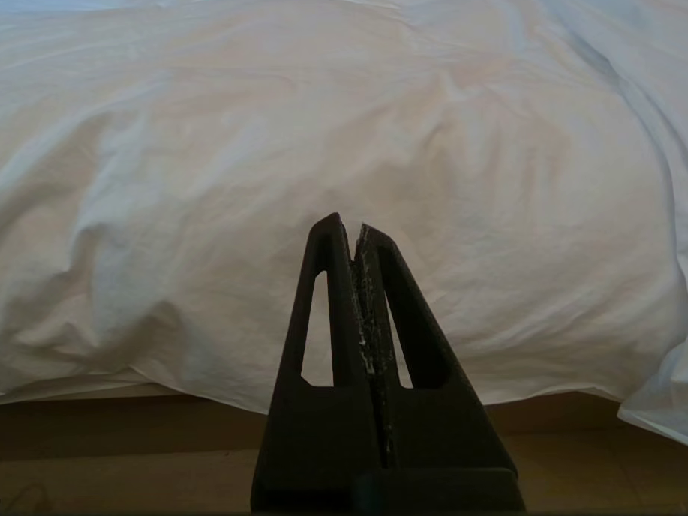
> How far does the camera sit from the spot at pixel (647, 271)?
Approximately 40.0 cm.
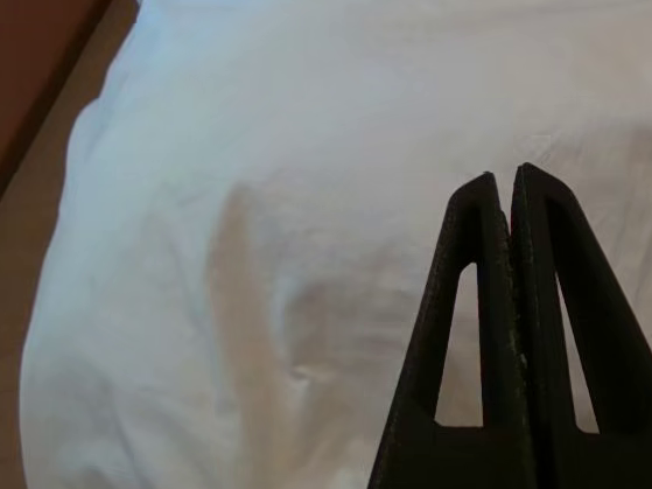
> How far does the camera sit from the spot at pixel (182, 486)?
Approximately 43.2 cm.
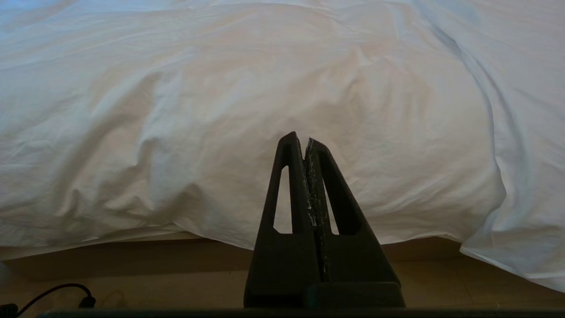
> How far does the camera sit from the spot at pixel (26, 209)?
Approximately 38.7 cm.
